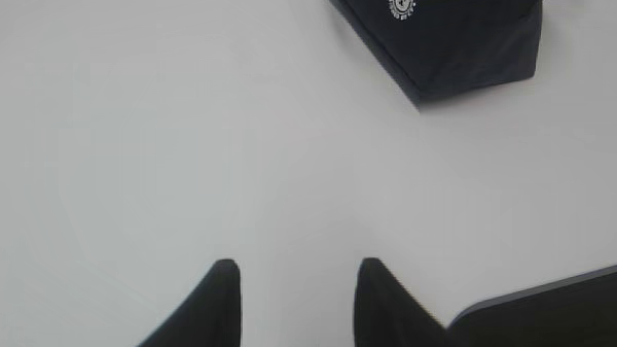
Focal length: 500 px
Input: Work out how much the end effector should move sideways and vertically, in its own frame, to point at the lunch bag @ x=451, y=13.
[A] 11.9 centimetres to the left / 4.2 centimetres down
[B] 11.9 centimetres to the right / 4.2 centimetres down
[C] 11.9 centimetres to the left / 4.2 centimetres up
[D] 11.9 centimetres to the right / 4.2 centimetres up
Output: [D]
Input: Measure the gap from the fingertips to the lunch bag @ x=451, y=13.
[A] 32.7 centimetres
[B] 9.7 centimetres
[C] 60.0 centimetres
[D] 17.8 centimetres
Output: [A]
